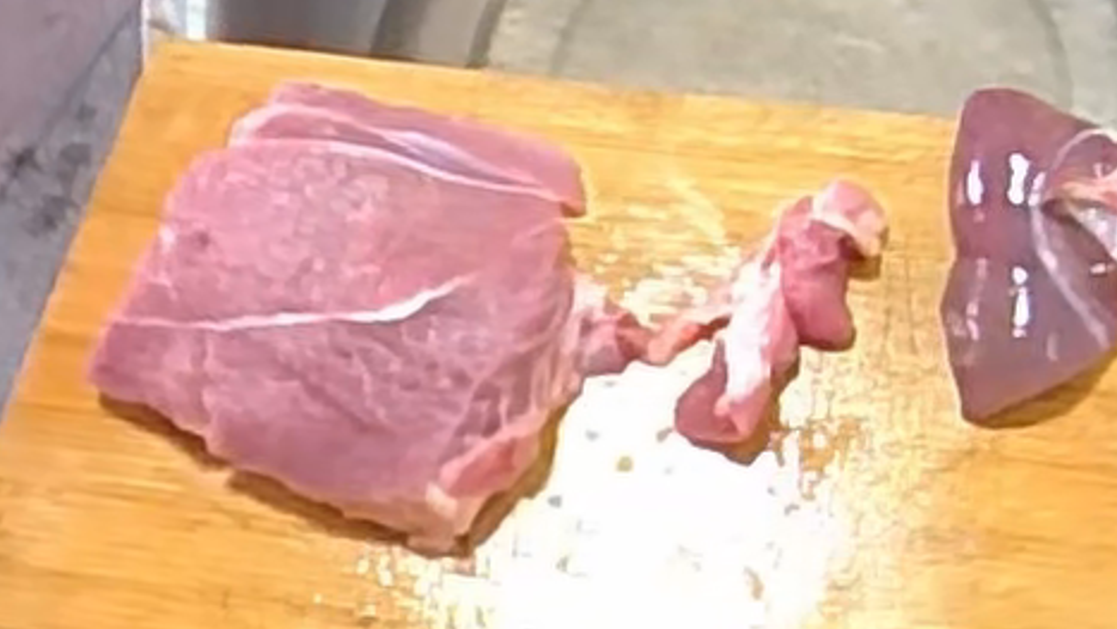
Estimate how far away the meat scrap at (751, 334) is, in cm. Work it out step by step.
Edge pixels: (580, 371), (887, 223)
Physical size: about 9.2 cm
Size in pixels = sqrt((887 - 580)^2 + (371 - 223)^2) = 341 px
Focal length: about 1590 px
Distance = focal length * physical size / size in pixels = 1590 * 9.2 / 341 = 42.9 cm
